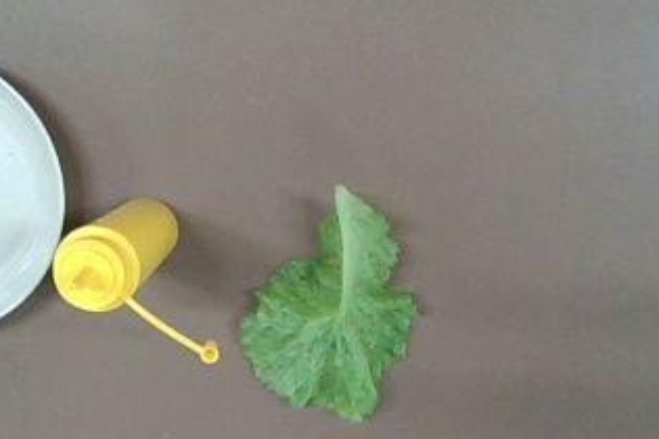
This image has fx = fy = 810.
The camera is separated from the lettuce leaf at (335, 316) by 55.9 cm.
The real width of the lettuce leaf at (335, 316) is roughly 10.8 cm.
